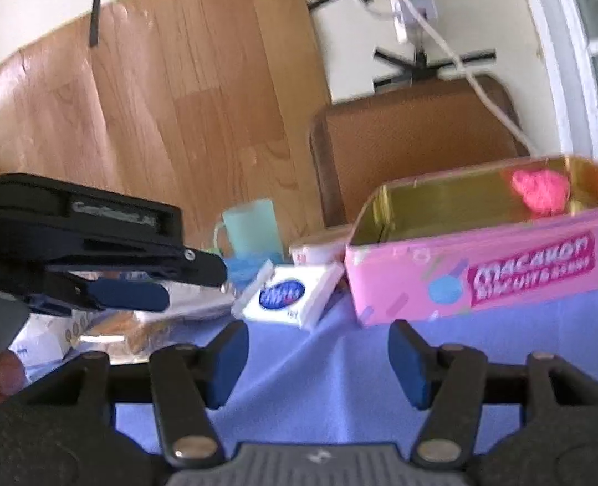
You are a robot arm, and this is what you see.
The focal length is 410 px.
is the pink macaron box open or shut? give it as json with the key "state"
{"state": "open"}
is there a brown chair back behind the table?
yes, there's a brown chair back behind the table.
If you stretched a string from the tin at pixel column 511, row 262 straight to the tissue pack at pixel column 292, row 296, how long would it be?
I'd say 21.0 centimetres.
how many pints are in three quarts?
six pints
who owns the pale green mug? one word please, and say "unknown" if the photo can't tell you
unknown
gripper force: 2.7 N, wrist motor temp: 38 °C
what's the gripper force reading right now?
2.7 newtons
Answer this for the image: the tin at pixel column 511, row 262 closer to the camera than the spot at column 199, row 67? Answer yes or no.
Yes.
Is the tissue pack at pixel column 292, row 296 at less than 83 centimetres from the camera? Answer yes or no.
Yes.
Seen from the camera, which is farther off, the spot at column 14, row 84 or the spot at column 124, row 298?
The spot at column 14, row 84 is more distant.
